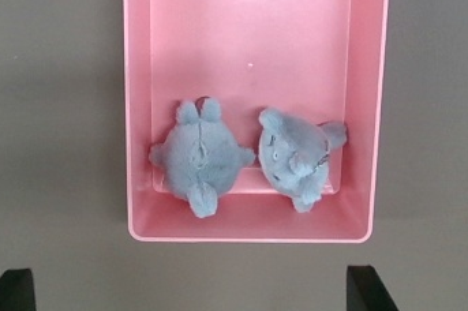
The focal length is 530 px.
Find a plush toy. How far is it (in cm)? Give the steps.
Position in the image: (199, 156)
Edges: (173, 191), (223, 124)
Size in the image = √((223 - 173)² + (191 - 124)²) = 84 px
Physical size ≈ 8.6 cm
Depth = focal length × physical size / size in the image = 530 × 8.6 / 84 = 54.3 cm
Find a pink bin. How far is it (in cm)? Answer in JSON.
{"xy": [257, 3], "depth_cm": 57.6}
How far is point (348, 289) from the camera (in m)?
0.146
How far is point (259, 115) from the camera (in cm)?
60.0
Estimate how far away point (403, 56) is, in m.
0.586
